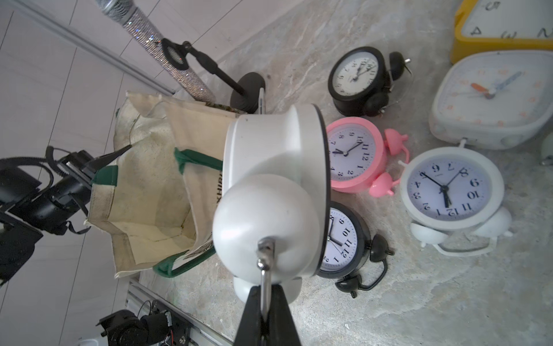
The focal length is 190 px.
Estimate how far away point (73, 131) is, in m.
0.634
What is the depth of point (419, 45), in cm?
30.1
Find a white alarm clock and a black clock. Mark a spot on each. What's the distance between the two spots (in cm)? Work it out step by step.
White alarm clock: at (492, 106), depth ≈ 21.1 cm
Black clock: at (360, 80), depth ≈ 29.8 cm
Gap in the image plane ≈ 12.4 cm
Depth gap = 29.8 - 21.1 = 8.7 cm
Straight-line distance = sqrt(gap in the image plane^2 + depth gap^2) = sqrt(12.4^2 + 8.7^2) = 15.1 cm
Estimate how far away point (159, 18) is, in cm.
56.8
